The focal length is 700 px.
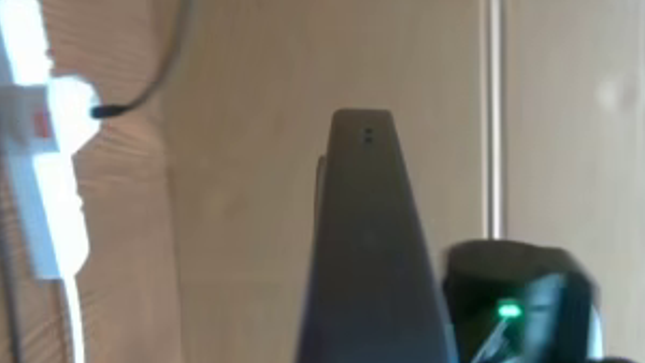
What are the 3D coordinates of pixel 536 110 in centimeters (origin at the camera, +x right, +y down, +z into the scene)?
(27.7, -9.0, 92.2)

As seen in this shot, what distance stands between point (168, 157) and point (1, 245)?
0.47 m

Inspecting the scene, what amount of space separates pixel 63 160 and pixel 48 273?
0.285 feet

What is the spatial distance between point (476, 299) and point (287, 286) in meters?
0.66

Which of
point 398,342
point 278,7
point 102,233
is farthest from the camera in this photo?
point 278,7

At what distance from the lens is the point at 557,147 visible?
36.40 inches

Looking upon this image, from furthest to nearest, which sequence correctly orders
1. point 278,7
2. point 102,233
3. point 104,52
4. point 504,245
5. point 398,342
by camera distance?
point 278,7 → point 104,52 → point 102,233 → point 504,245 → point 398,342

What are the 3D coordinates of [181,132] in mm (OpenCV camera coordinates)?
(-187, -64, 941)

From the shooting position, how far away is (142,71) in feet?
2.82

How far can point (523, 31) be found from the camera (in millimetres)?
915

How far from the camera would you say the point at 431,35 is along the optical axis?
92.0 cm

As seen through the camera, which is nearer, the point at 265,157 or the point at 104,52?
the point at 104,52

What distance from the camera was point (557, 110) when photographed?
0.92 metres

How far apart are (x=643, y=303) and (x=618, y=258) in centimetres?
7.4

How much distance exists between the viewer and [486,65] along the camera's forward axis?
3.017 ft

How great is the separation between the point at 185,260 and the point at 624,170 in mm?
597

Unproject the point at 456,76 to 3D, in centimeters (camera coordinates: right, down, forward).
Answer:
(17.3, -13.3, 92.2)

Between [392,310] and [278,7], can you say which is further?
[278,7]

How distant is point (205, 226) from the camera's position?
94.9 centimetres

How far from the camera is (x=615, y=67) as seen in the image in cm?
91.4

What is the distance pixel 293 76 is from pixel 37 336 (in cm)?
51.5

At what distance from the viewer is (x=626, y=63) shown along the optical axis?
913 millimetres

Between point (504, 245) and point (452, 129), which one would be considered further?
point (452, 129)
